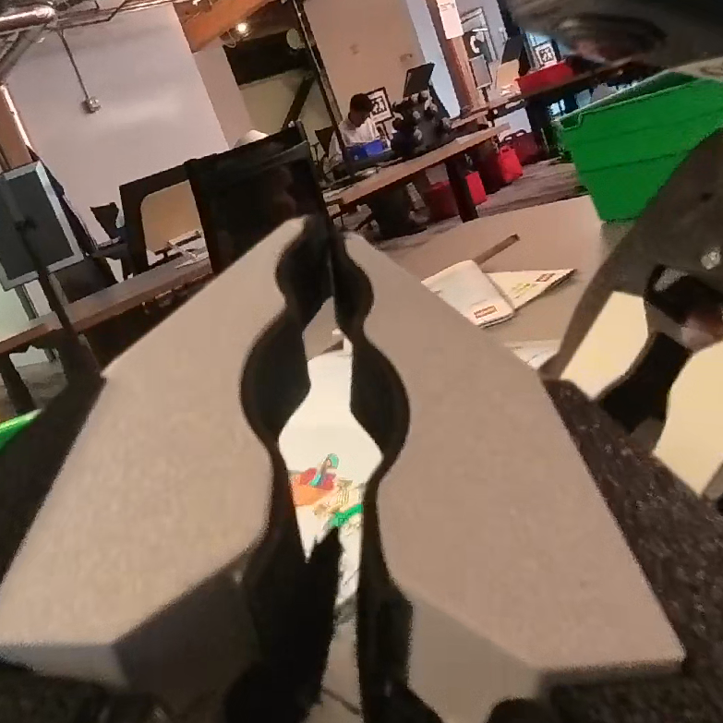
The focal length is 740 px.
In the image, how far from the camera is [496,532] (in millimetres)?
78

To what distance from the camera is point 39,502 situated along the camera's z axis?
0.255 feet

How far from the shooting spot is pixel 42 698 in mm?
62

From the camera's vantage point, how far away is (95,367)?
2273 millimetres
